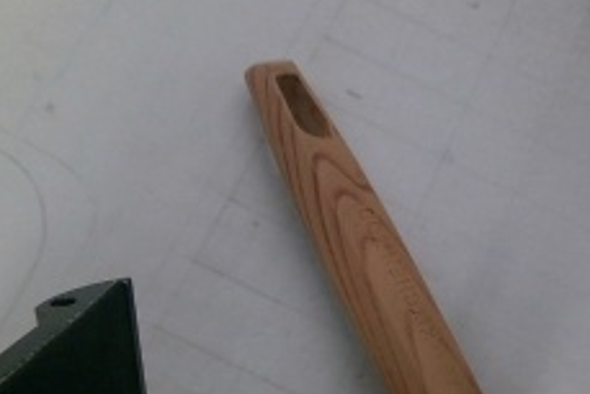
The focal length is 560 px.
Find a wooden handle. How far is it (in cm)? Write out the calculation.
Location: (382, 284)
Edges: (340, 297), (414, 260)
Span in the image = sqrt((414 - 340)**2 + (297 - 260)**2) = 83 px
Actual span ~ 2.0 cm
Distance from the camera = focal length * actual span / span in the image = 560 * 2.0 / 83 = 13.5 cm
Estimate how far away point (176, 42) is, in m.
0.160
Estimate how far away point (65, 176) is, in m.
0.145
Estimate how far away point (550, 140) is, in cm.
16.9
